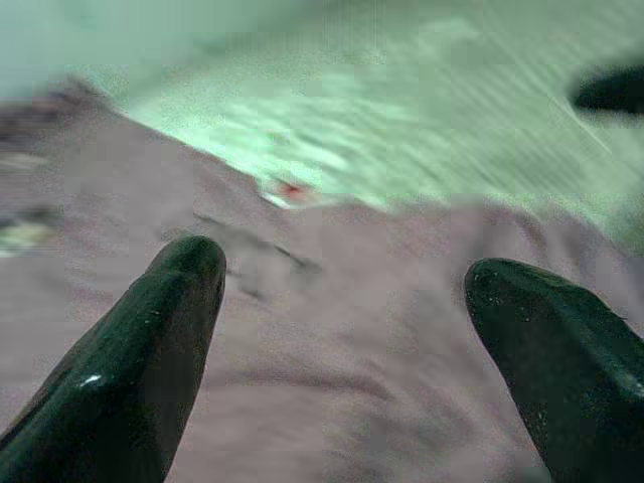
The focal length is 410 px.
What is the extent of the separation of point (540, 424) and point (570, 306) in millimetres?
24

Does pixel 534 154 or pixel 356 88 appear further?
pixel 356 88

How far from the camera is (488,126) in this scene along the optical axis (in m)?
0.354

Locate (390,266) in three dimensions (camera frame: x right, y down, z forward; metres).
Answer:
(0.041, 0.016, 0.253)

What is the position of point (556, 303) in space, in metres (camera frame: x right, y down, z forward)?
(0.040, 0.011, 0.070)

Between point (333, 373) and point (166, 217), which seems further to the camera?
point (166, 217)

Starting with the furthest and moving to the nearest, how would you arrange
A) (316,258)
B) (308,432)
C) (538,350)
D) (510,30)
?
(510,30), (316,258), (308,432), (538,350)

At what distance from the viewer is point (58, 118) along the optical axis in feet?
3.142

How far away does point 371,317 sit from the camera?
0.225 metres

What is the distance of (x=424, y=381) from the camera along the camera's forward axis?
186mm

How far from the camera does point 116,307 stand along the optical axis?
0.070m

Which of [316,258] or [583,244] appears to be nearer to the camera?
[583,244]

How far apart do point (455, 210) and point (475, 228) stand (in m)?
0.025

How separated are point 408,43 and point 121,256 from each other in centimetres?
50.8

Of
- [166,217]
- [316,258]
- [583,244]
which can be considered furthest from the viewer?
[166,217]

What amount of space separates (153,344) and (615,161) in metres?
0.298

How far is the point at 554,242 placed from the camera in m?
0.226

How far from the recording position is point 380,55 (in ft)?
2.019

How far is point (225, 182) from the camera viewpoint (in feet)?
1.246

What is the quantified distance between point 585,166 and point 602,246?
0.224 feet

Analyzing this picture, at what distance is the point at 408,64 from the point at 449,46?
6.0 cm

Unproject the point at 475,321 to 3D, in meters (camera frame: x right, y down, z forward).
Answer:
(0.038, 0.021, 0.104)

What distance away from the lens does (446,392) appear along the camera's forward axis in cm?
17.9
